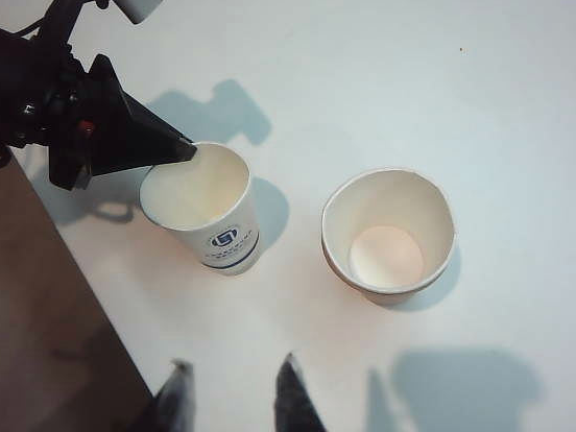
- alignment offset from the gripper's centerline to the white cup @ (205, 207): 2.1 inches left, 4.8 inches down.
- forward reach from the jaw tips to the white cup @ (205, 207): 9.0 inches.
